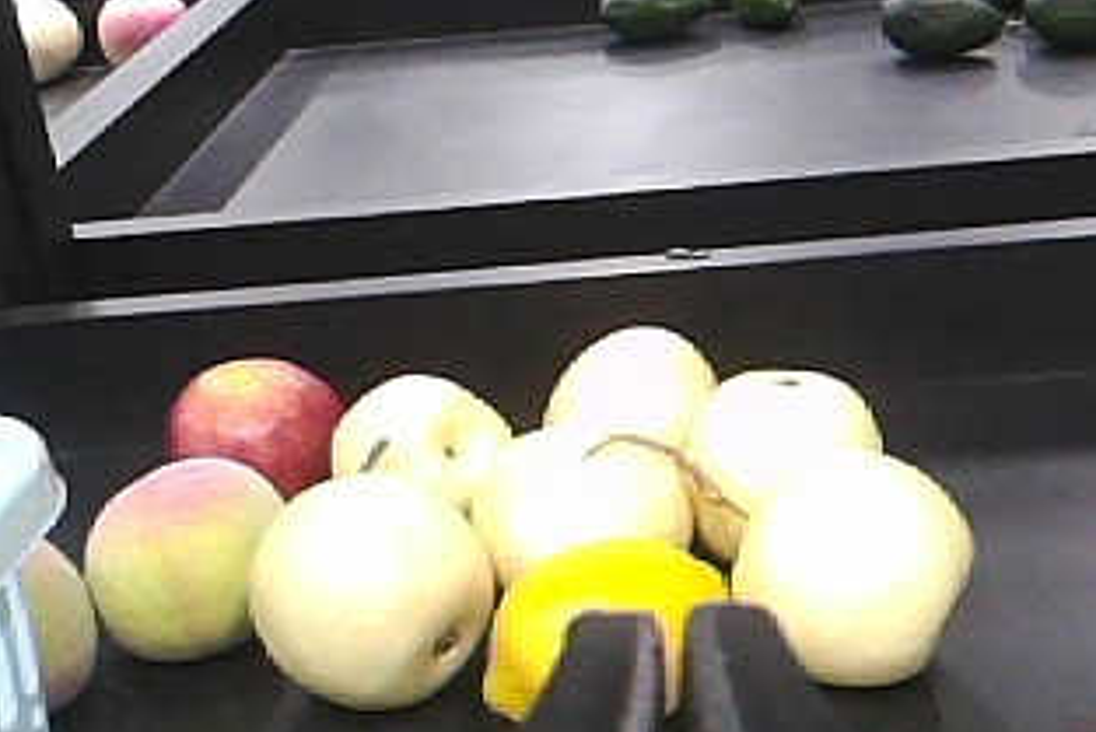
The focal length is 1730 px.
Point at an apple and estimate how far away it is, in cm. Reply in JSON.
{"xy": [372, 576], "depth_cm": 59.9}
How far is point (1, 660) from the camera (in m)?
0.477
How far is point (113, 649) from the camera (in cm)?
68.5
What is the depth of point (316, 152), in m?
1.289
